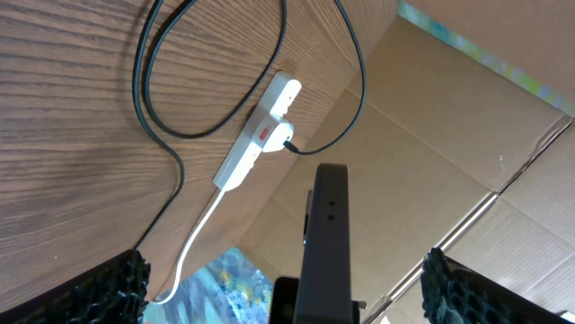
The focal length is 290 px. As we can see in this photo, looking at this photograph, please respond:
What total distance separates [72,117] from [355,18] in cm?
46.2

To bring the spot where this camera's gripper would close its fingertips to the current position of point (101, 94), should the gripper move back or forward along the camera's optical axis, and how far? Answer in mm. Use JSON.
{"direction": "forward", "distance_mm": 117}

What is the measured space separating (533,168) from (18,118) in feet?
2.739

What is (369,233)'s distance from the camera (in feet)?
2.520

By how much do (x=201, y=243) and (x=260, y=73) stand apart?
41.3 cm

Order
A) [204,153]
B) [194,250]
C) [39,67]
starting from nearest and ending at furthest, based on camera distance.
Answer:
1. [39,67]
2. [204,153]
3. [194,250]

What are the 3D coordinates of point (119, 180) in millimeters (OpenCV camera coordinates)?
(-168, 18, 288)

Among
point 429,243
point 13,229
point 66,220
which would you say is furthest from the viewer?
point 429,243

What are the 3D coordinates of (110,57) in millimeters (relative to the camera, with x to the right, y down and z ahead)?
(-123, -73, 200)

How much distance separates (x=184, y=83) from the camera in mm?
275

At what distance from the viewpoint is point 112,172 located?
10.78 inches

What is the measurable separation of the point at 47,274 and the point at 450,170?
74.7 centimetres

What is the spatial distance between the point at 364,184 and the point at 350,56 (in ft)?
1.060

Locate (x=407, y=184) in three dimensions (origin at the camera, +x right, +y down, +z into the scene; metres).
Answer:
(0.296, 0.054, 0.724)

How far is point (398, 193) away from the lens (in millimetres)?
734

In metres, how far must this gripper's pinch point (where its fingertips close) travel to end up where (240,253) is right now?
0.888

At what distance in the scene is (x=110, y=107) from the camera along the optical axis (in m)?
0.225

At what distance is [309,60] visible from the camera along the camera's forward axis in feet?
1.543

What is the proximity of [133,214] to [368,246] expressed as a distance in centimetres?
60.4

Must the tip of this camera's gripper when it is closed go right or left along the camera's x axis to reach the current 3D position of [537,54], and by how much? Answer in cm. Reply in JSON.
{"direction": "right", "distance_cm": 42.6}

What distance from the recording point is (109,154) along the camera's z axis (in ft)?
0.839

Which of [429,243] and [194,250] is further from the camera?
[429,243]

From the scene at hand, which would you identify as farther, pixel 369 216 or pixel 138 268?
pixel 369 216

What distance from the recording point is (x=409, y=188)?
0.723 meters

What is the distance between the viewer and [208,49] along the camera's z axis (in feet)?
0.892

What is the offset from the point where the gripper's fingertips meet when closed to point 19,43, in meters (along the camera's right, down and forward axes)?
(-0.143, -0.097, 0.060)

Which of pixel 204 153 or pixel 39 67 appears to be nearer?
pixel 39 67
